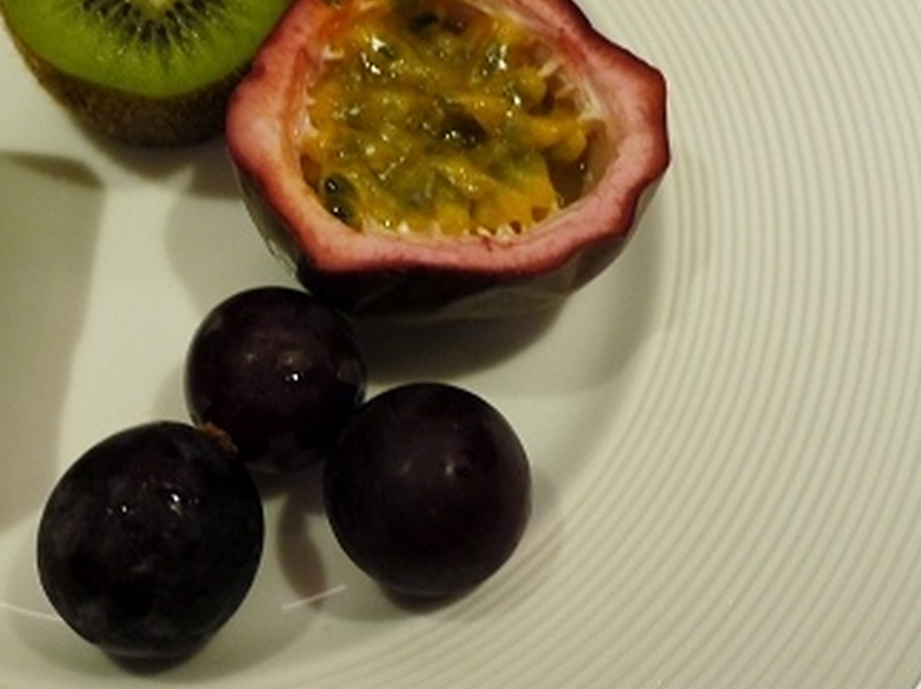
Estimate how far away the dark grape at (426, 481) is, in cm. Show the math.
Edges: (426, 382), (426, 605)
Real size ≈ 3.3 cm
Apparent size = 605 - 382 = 223 px
Focal length ≈ 1480 px
Depth = focal length · real size / apparent size = 1480 · 3.3 / 223 = 21.9 cm
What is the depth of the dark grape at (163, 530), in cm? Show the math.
Edges: (150, 422), (150, 668)
Real size ≈ 3.6 cm
Apparent size = 668 - 422 = 246 px
Depth = focal length · real size / apparent size = 1480 · 3.6 / 246 = 21.7 cm
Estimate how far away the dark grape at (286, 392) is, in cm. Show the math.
Edges: (274, 286), (275, 475)
Real size ≈ 2.9 cm
Apparent size = √((275 - 274)² + (475 - 286)²) = 189 px
Depth = focal length · real size / apparent size = 1480 · 2.9 / 189 = 22.7 cm
